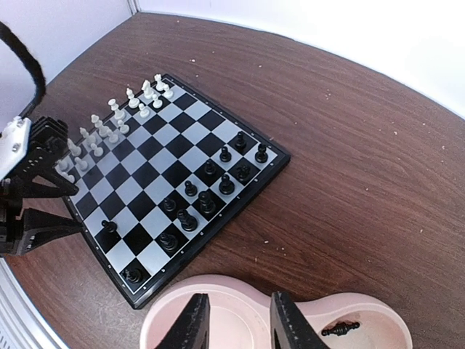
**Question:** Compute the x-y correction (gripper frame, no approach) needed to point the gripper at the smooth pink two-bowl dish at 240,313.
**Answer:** right: 0.2cm; down: 14.1cm

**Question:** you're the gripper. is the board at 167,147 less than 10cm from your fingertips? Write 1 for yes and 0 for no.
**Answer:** 0

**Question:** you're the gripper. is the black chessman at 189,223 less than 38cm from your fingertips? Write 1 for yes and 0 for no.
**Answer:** 1

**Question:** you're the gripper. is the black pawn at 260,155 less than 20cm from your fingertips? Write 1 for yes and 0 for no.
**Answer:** 0

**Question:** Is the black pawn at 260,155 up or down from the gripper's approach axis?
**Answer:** down

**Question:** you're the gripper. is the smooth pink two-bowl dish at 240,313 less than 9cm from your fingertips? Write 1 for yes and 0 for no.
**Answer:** 0

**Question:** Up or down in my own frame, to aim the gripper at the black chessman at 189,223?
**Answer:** down

